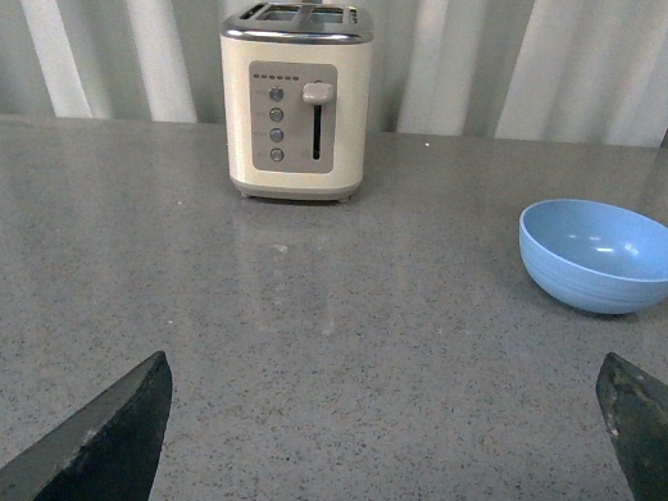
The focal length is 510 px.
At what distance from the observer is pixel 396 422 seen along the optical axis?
313 mm

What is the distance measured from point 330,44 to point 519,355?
12.42 inches

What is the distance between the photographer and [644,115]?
30.47 inches

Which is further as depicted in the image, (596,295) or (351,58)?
(351,58)

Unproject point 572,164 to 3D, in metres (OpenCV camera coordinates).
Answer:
(0.336, -0.121, 0.721)

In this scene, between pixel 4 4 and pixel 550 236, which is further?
pixel 4 4

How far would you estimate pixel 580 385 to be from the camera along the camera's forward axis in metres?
0.347

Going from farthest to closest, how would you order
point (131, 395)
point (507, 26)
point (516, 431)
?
point (507, 26) > point (516, 431) > point (131, 395)

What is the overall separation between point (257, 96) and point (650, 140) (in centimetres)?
63.9

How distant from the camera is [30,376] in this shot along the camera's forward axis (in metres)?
0.334

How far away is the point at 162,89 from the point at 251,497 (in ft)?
2.239

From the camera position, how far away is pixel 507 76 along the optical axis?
2.502 ft

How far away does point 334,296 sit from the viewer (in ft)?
1.391

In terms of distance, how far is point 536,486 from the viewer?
278 millimetres

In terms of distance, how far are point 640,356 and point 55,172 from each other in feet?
2.147

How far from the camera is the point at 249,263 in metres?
0.465

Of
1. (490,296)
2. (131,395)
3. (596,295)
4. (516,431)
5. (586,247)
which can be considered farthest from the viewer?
(586,247)

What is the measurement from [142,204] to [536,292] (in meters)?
0.414

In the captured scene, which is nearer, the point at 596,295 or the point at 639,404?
the point at 639,404

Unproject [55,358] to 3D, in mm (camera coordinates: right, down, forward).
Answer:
(-193, 75, 349)

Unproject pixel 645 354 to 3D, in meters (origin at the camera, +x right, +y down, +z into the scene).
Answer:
(0.232, 0.077, 0.377)

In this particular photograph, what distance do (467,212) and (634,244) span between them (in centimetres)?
17.5

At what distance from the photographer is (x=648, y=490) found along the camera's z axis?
86mm
